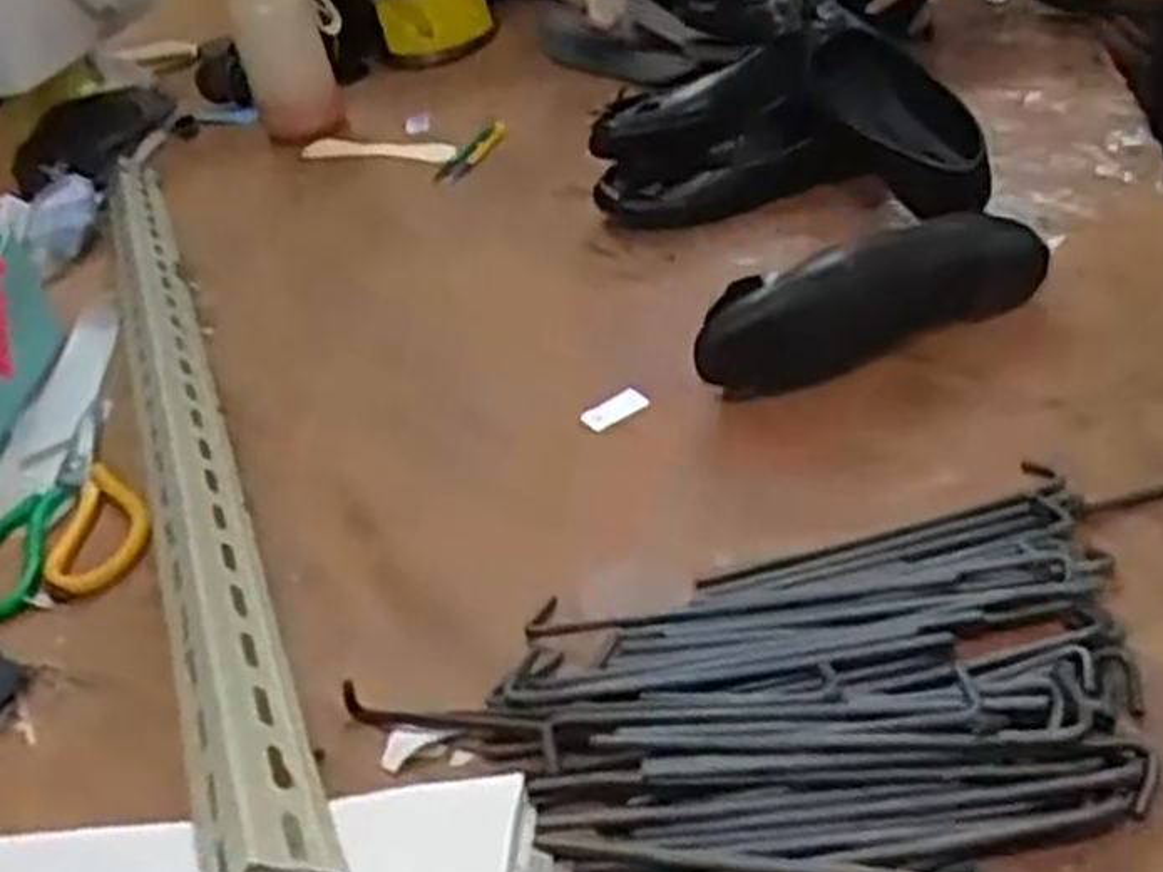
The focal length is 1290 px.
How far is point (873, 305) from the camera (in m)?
0.779
